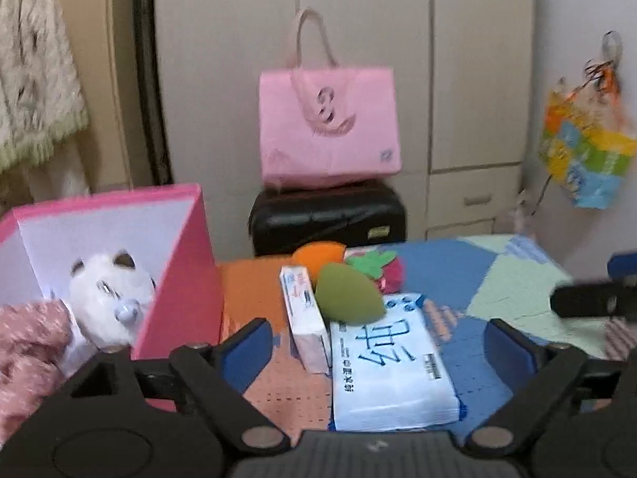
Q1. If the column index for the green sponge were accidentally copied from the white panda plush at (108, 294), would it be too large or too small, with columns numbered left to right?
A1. too small

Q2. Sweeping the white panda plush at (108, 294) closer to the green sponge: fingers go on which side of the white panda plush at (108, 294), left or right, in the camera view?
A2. left

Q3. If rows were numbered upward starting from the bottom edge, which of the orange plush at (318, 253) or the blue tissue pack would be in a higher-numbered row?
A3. the orange plush

